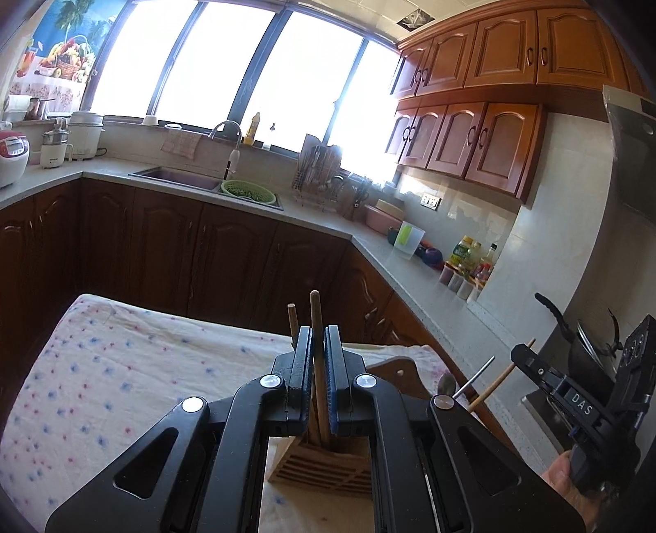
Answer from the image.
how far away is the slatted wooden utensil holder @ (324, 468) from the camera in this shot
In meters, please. about 0.18 m
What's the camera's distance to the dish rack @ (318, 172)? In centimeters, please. about 140 cm
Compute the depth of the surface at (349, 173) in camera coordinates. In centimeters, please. about 167 cm
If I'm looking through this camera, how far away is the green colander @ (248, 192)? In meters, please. about 1.26 m
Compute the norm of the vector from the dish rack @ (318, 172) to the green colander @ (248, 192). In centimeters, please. about 42 cm
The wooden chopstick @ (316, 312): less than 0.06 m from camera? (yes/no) no
